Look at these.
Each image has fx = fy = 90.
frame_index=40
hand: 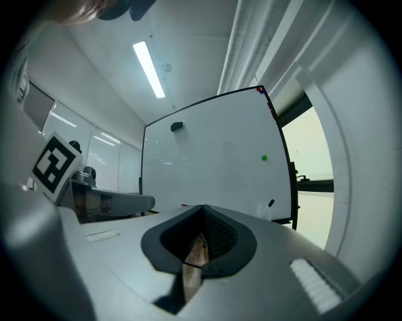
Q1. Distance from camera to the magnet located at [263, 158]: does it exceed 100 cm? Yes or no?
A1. No.

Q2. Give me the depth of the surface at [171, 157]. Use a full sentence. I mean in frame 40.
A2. From the lens, the surface at [171, 157] is about 74.1 cm away.

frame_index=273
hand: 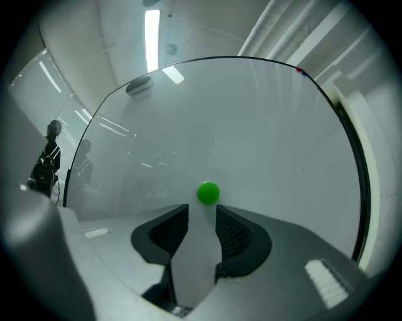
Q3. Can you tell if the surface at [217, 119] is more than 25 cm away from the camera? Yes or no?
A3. No.

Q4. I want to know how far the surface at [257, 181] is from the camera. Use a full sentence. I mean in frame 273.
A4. The camera is separated from the surface at [257, 181] by 11.9 cm.

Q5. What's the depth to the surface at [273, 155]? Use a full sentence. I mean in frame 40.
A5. The distance from the camera to the surface at [273, 155] is 46.1 cm.

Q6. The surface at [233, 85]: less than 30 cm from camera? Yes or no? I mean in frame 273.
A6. Yes.

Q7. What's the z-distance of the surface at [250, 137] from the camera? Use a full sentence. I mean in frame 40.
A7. From the lens, the surface at [250, 137] is about 52.6 cm away.

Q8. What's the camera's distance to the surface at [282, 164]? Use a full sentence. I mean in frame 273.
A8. The distance between the camera and the surface at [282, 164] comes out to 11.9 cm.

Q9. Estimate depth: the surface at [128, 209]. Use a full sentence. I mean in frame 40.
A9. The surface at [128, 209] has a depth from the camera of 11.4 cm.

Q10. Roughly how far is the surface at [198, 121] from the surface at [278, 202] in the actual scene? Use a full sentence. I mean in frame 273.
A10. Between the surface at [198, 121] and the surface at [278, 202], the distance is 18.6 cm.

